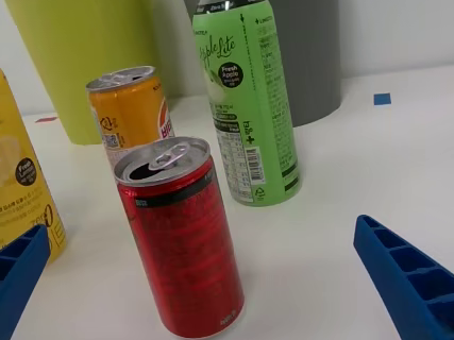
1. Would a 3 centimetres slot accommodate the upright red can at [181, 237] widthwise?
no
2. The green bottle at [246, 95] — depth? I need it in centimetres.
~31 centimetres
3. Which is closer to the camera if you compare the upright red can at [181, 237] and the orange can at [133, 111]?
the upright red can
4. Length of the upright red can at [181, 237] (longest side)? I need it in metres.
~0.11 metres
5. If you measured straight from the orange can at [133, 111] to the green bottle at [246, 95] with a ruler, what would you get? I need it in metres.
~0.08 metres
